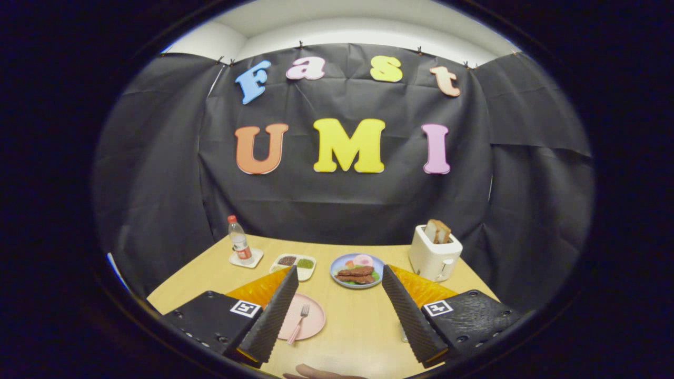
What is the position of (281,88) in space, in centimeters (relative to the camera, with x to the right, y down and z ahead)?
(-33.5, -66.6, 72.7)

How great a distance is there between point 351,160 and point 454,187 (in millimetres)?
587

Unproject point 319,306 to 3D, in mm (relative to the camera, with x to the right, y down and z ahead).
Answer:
(-61, 352, 352)

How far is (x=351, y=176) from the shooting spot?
32.19 inches

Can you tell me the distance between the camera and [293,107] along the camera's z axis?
75.3 cm

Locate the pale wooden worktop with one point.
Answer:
(358, 321)

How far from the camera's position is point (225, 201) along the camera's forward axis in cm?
87.3

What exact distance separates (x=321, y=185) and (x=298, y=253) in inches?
15.36

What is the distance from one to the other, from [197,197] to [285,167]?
67.8 cm

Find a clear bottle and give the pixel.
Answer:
(238, 239)

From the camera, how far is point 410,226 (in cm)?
85.2

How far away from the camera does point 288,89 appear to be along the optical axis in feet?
2.39

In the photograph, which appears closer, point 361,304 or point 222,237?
point 361,304

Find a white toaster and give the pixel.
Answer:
(434, 255)

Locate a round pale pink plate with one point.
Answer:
(310, 321)

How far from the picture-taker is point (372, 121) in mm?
760

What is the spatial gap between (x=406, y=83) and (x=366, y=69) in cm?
24.0

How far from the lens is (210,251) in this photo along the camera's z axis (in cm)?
58.0

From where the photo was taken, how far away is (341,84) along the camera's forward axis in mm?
720

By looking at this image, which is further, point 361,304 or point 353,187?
point 353,187
